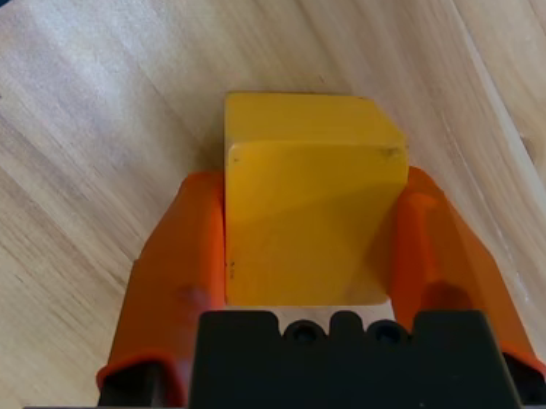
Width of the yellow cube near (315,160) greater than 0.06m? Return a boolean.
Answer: false
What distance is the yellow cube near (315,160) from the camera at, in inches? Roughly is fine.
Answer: 5in
